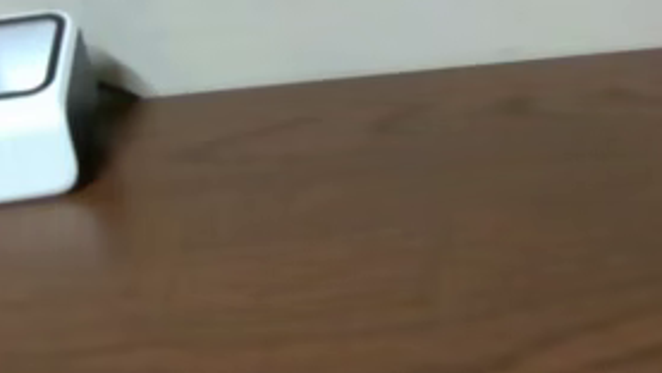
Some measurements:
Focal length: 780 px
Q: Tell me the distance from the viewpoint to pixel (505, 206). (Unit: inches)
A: 17.1 in.
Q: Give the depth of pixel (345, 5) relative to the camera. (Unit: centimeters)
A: 58.4 cm.
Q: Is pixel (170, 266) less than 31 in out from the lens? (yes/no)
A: Yes.
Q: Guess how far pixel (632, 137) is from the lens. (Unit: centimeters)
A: 48.2 cm.
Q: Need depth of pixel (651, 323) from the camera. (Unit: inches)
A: 13.4 in.
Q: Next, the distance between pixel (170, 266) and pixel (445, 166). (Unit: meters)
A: 0.176 m.
